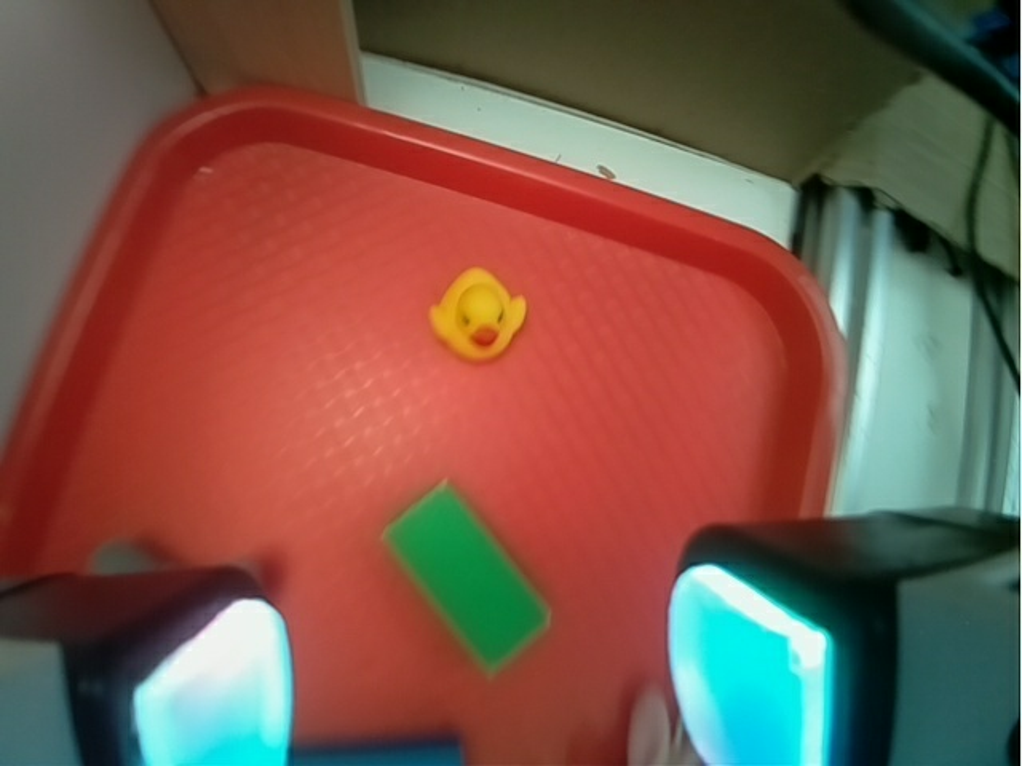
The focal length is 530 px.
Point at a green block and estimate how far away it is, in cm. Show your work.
Position in the image: (455, 562)
Edges: (412, 507), (523, 647)
Apparent size = √((523 − 412)² + (647 − 507)²) = 179 px
Physical size ≈ 6.6 cm
Depth = focal length × physical size ÷ apparent size = 530 × 6.6 ÷ 179 = 19.5 cm
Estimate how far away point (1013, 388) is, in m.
0.238
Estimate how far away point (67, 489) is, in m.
0.186
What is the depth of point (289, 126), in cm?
20.5
